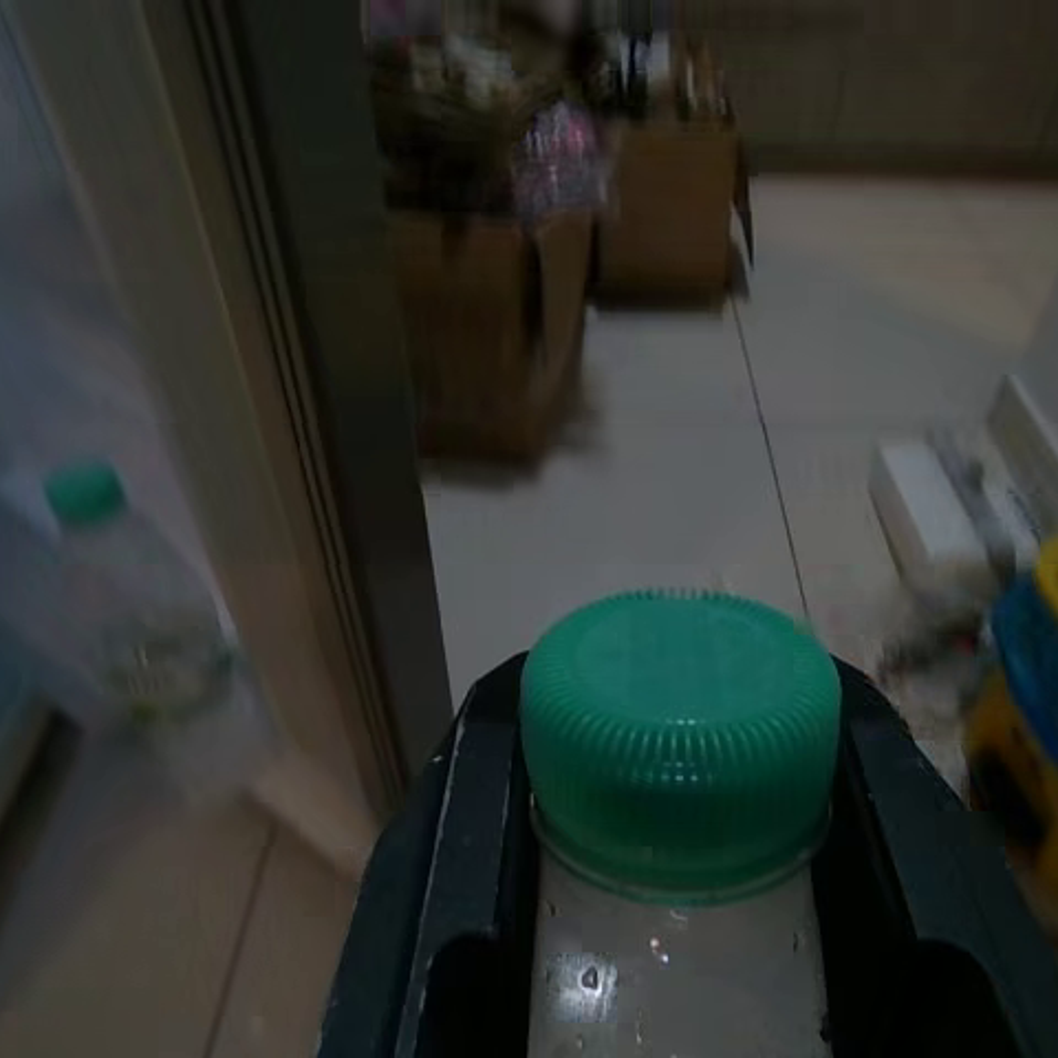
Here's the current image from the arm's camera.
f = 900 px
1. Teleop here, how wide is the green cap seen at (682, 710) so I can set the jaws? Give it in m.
0.025 m.
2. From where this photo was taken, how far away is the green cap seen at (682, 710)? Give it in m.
0.067 m.
